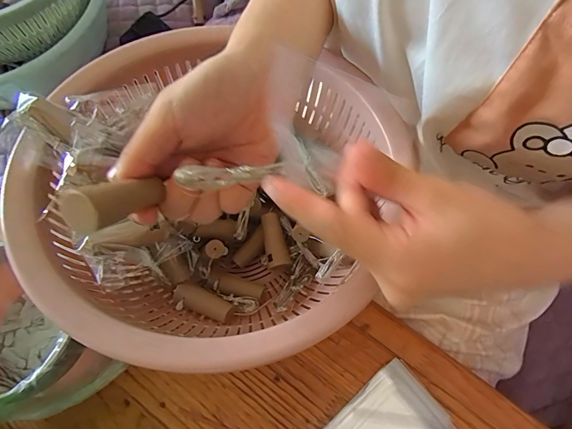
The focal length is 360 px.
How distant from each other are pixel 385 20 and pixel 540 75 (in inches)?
3.69

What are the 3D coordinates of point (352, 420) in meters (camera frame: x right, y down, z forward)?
(0.054, 0.168, 0.286)

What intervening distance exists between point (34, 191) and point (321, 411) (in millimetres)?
276

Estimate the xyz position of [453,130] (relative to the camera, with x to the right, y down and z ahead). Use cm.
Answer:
(10.9, -5.4, 22.9)

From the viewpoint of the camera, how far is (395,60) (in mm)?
239

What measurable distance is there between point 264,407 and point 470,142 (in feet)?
0.851

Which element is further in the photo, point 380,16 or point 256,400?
point 256,400

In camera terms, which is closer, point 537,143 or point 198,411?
point 537,143

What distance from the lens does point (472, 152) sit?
0.743 feet

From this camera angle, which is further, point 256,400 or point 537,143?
point 256,400

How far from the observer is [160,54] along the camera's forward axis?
0.330 m

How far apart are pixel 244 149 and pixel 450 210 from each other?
12.2cm

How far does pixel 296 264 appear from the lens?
1.083ft

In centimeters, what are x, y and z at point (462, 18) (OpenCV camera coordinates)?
(8.7, -9.6, 17.5)

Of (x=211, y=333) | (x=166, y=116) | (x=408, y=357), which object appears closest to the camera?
(x=166, y=116)

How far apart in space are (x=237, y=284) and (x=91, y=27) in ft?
1.374

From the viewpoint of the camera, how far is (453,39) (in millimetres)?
184

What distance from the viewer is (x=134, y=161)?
195mm

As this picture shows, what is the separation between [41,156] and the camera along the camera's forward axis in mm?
272

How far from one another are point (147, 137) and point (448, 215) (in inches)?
6.09

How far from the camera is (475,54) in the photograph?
0.182 m

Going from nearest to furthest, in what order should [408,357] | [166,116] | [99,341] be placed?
[166,116]
[99,341]
[408,357]

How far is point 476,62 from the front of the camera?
184 mm
